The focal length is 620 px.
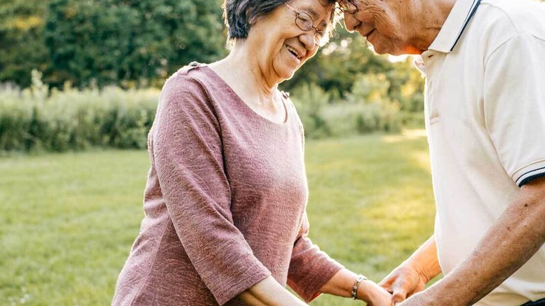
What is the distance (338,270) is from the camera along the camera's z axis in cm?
272

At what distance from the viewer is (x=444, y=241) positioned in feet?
6.95

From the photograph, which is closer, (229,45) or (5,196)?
(229,45)

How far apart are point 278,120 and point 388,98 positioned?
27.2 m

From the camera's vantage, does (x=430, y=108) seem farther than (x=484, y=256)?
Yes

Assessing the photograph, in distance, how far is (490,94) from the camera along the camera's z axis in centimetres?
177

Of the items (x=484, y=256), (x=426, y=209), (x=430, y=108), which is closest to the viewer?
(x=484, y=256)

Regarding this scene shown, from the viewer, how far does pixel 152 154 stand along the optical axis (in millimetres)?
2058

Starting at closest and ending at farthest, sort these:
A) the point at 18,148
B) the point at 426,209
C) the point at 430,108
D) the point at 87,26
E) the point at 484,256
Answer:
the point at 484,256, the point at 430,108, the point at 426,209, the point at 18,148, the point at 87,26

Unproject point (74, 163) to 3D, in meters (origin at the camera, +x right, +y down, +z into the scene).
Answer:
(-3.92, 0.21, 12.14)

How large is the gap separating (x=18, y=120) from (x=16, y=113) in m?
0.18

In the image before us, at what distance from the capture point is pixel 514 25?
1775mm

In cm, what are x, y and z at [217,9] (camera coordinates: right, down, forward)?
(-284, -740, 3173)

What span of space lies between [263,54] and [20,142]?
13444 mm

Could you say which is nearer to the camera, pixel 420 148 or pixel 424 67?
pixel 424 67

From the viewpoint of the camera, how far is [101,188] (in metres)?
9.56

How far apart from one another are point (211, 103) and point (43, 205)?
7.01 m

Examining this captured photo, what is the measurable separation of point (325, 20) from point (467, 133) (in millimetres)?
778

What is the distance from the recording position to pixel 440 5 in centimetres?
212

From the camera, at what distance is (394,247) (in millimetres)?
6591

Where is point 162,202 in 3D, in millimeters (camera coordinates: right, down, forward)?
(-369, 165, 2060)

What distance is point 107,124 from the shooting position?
51.9ft

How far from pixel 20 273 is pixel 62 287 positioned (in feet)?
2.14
